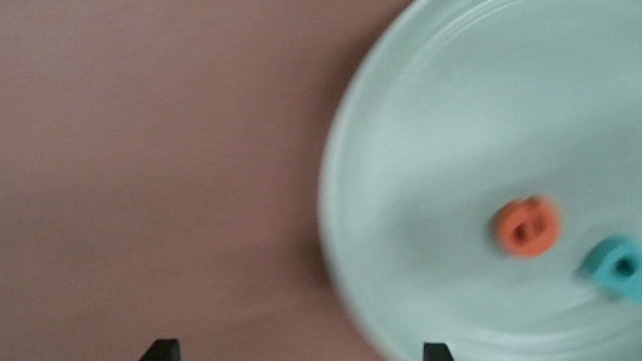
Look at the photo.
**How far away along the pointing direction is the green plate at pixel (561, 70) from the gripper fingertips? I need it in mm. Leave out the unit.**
41

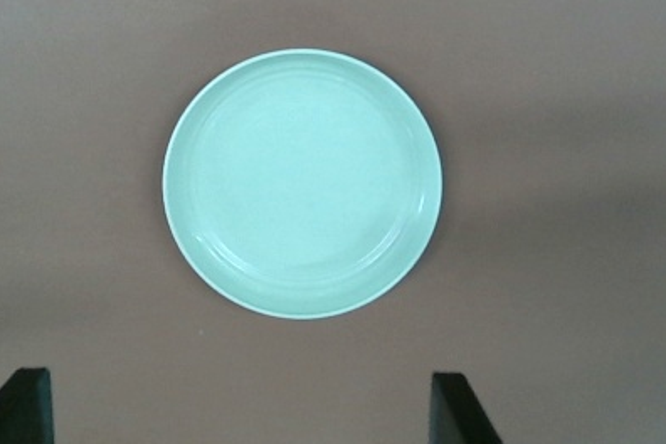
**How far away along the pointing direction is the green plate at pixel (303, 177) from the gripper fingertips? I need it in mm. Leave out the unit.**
323

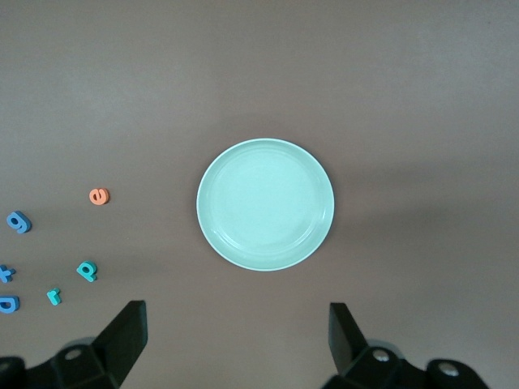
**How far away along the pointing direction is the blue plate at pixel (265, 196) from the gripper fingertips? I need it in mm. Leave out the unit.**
313

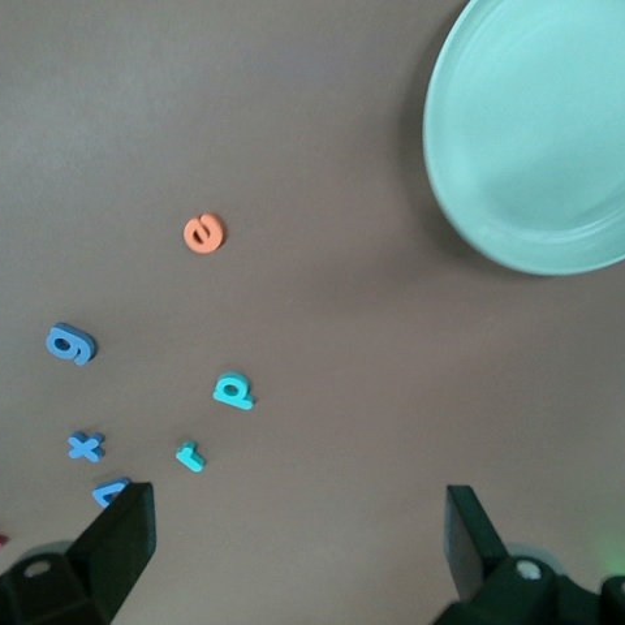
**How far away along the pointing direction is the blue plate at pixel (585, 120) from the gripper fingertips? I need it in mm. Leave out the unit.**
180

